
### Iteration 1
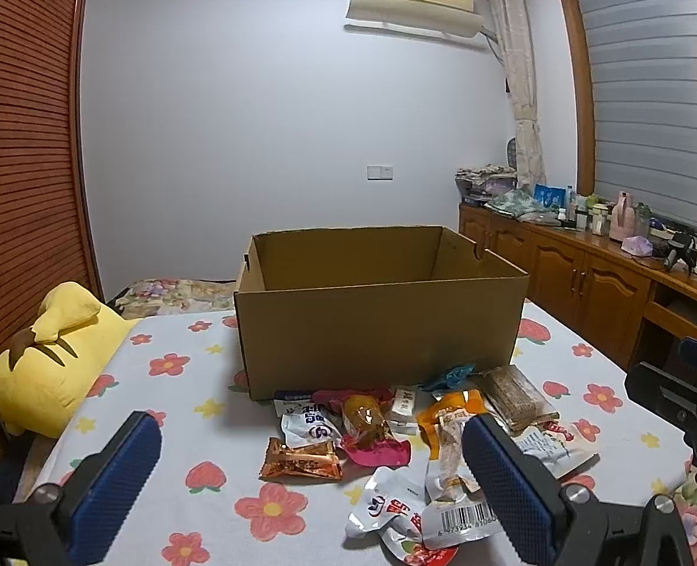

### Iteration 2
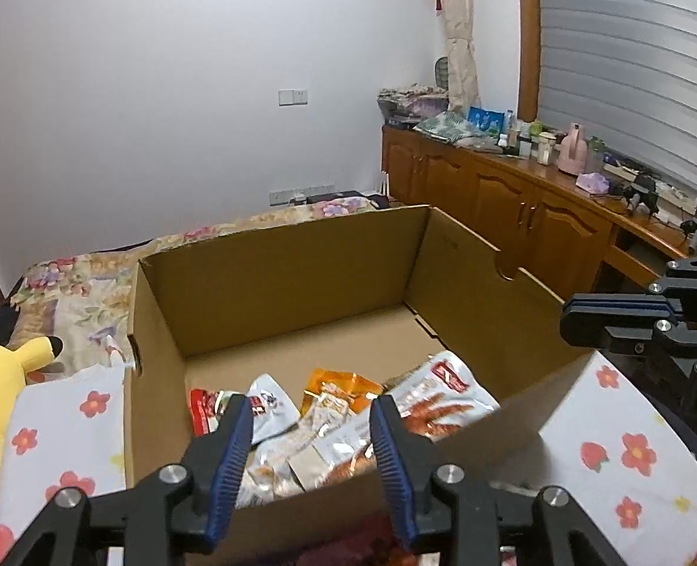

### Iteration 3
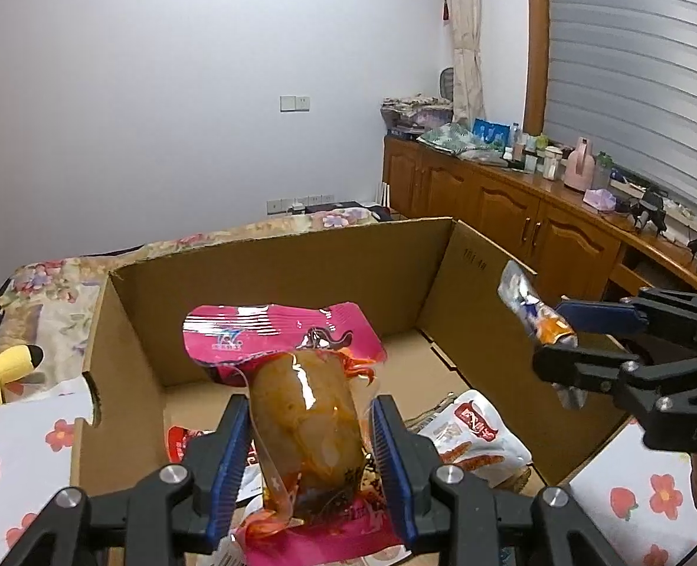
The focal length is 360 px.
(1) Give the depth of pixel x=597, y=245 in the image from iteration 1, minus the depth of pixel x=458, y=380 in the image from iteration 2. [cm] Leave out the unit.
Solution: 100.2
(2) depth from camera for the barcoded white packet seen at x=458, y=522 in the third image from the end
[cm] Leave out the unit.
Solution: 19.1

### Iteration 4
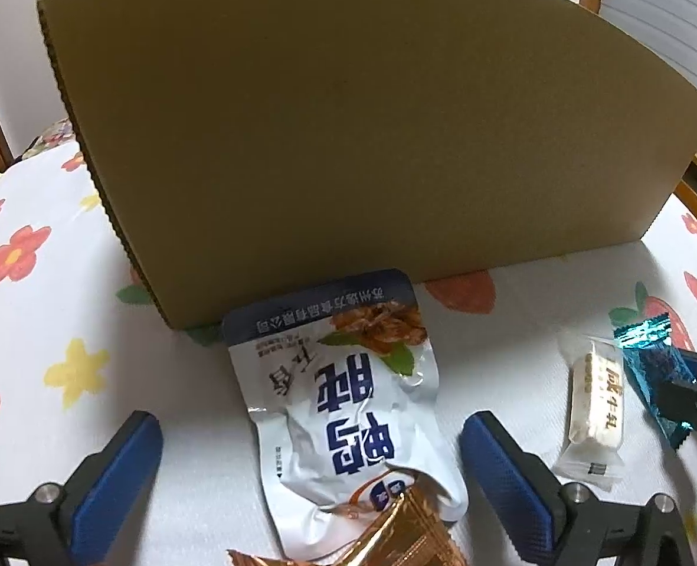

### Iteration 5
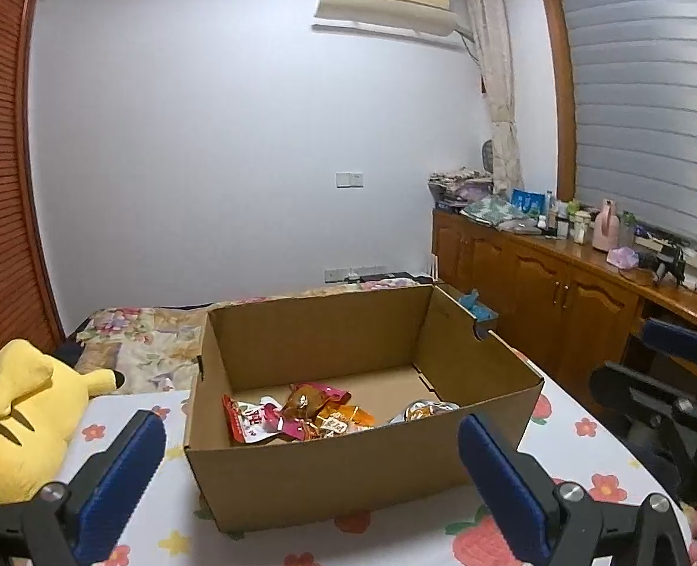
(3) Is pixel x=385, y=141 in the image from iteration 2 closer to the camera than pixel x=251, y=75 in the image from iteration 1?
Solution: no
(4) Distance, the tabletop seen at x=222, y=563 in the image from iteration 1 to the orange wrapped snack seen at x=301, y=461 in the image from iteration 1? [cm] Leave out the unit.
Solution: 10.5
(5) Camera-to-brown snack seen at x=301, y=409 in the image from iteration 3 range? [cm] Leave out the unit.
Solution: 9.4
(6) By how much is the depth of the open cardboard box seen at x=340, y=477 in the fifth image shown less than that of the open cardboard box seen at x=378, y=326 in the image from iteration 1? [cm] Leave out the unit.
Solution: 9.5
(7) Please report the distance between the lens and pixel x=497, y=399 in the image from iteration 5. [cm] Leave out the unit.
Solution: 26.4
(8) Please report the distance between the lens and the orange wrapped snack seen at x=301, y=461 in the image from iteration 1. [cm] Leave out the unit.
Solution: 26.2
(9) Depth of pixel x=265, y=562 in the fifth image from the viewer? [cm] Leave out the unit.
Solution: 22.9
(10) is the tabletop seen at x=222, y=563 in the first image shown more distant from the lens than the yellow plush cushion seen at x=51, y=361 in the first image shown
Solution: no
